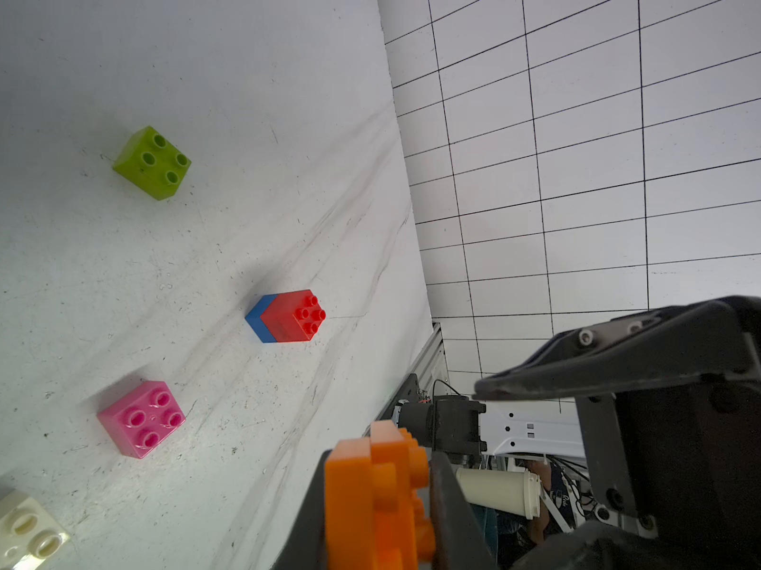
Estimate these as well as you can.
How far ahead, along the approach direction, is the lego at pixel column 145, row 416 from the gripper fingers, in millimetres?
80
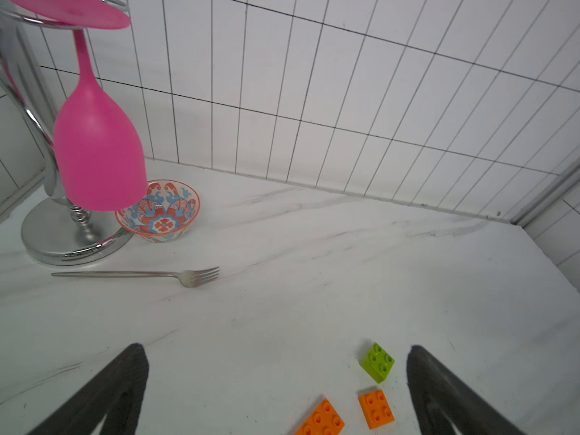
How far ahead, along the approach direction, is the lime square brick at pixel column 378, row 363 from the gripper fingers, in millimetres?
144
